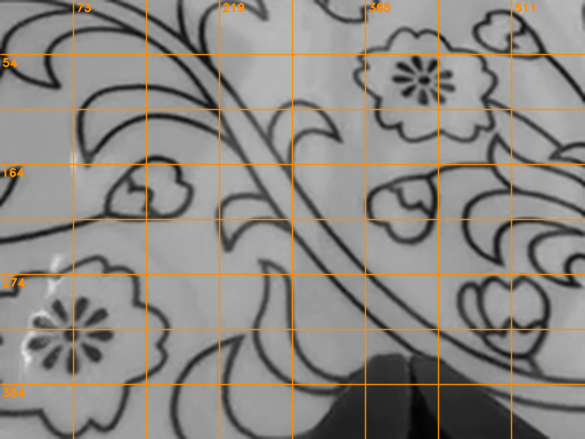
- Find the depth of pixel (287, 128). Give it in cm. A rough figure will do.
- About 14 cm
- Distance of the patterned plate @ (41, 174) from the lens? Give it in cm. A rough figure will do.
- About 13 cm
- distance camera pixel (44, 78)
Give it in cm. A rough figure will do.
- About 14 cm
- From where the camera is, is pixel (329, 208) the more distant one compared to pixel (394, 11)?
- No
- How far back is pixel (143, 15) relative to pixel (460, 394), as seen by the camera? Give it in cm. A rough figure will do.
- About 6 cm
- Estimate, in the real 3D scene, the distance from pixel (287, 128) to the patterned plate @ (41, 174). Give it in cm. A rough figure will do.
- About 4 cm
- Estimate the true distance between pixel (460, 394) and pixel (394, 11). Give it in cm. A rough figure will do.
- About 9 cm
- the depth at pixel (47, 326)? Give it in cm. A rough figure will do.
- About 12 cm
